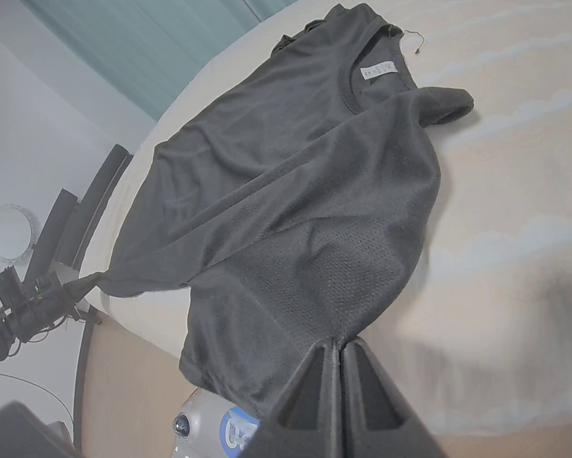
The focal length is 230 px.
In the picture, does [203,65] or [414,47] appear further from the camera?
[203,65]

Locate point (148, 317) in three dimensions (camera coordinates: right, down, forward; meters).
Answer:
(-0.165, 0.103, 0.256)

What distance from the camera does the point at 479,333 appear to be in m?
0.071

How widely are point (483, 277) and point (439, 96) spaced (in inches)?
4.16

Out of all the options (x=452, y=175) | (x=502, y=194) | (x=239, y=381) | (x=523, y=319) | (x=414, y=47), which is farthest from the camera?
(x=414, y=47)

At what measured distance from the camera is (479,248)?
84 millimetres

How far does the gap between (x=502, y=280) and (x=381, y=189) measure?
76mm

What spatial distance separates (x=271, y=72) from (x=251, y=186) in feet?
0.807

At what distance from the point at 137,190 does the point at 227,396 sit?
607mm

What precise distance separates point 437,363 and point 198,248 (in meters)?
0.197

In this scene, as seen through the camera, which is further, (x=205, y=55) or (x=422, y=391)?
(x=205, y=55)

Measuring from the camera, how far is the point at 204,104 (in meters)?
0.564

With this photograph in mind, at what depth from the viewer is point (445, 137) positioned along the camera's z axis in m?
0.116

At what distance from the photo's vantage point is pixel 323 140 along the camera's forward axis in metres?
0.154

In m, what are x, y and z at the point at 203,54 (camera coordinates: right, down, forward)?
(-0.709, -1.350, 1.571)

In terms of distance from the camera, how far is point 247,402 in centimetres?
12.0

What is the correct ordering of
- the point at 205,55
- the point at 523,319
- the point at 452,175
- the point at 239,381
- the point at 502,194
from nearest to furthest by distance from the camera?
1. the point at 523,319
2. the point at 502,194
3. the point at 452,175
4. the point at 239,381
5. the point at 205,55

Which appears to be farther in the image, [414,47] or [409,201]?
[414,47]

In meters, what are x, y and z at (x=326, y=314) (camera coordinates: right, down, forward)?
(0.018, 0.040, 0.106)

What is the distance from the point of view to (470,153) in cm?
10.3

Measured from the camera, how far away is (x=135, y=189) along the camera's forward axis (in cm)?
60.3

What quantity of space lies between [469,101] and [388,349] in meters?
0.153

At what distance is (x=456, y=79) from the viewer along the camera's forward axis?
0.129 metres
